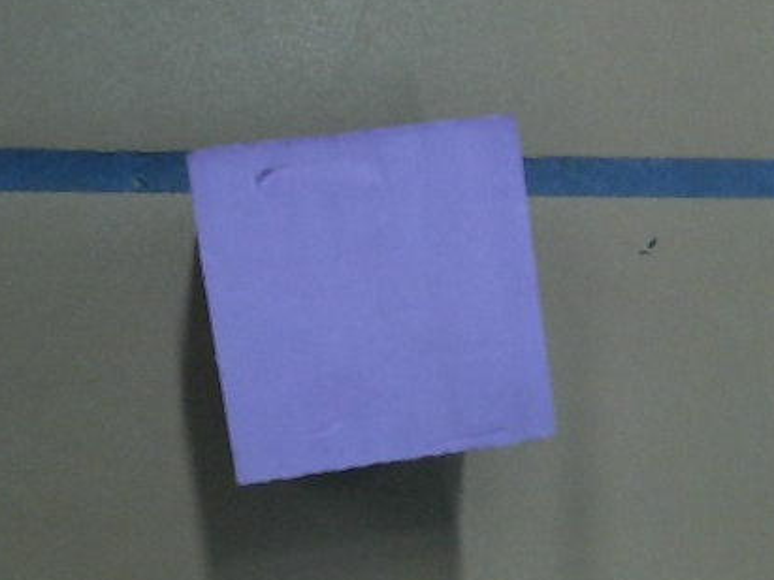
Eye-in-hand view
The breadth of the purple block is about 5.9 centimetres.
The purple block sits 15.6 centimetres from the camera.
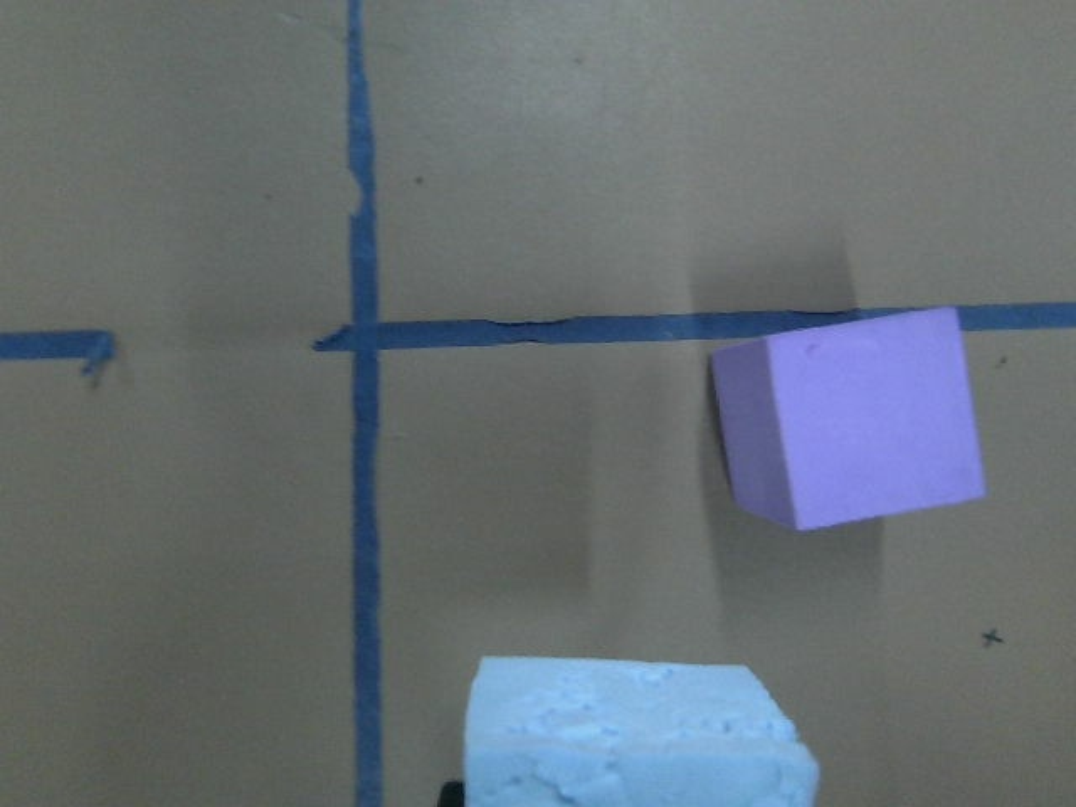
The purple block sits 23.4 centimetres from the camera.
